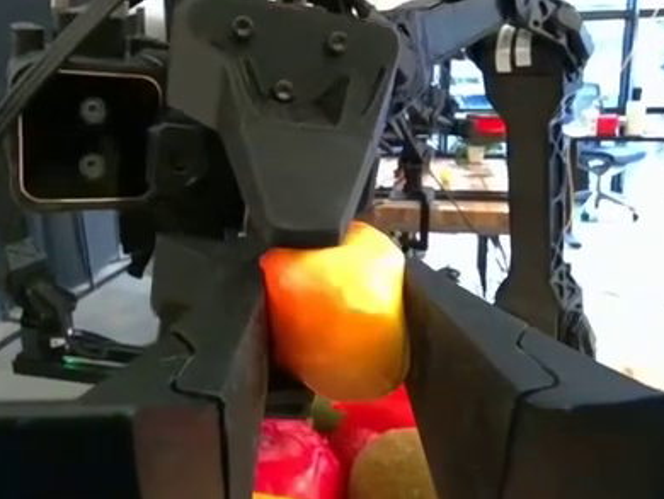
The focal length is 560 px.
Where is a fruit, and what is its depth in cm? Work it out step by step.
Location: (332, 285)
Endpoints: (330, 248), (352, 399)
Apparent span = sqrt((352 - 330)**2 + (399 - 248)**2) = 153 px
True span ~ 2.6 cm
Distance from the camera = focal length * true span / apparent span = 560 * 2.6 / 153 = 9.5 cm
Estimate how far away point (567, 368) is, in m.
0.065
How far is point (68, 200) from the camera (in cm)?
18.2
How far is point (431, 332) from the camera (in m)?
0.085
